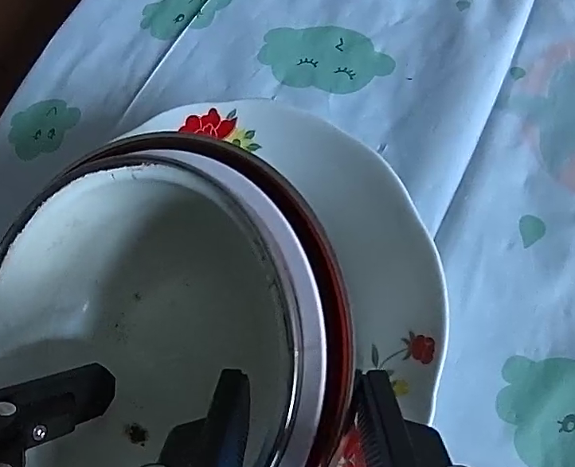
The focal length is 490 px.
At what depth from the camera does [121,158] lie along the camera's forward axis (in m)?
0.129

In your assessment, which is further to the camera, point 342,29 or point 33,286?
point 342,29

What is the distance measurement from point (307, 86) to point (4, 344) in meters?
0.175

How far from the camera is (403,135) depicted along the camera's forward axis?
0.681ft

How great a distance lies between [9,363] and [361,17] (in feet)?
0.739

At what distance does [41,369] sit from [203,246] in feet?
0.234

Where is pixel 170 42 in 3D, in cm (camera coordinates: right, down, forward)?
(-7.0, -11.5, 27.4)

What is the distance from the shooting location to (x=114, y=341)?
162 mm

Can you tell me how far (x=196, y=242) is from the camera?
15.0 centimetres

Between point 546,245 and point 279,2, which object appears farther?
point 279,2

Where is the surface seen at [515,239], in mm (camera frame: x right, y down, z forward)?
(89, 1, 178)

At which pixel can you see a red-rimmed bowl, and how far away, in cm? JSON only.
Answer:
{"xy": [334, 284], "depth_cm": 11.0}

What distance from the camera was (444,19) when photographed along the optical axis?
0.728 ft

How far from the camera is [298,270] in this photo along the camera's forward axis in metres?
0.107

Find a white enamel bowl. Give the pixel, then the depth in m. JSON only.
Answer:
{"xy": [151, 284], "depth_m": 0.161}

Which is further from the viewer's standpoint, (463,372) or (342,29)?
(342,29)

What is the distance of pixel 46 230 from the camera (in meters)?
0.140

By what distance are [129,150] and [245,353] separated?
0.069 metres

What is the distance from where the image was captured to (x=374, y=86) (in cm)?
22.0

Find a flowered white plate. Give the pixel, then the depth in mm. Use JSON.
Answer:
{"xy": [397, 252], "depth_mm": 150}
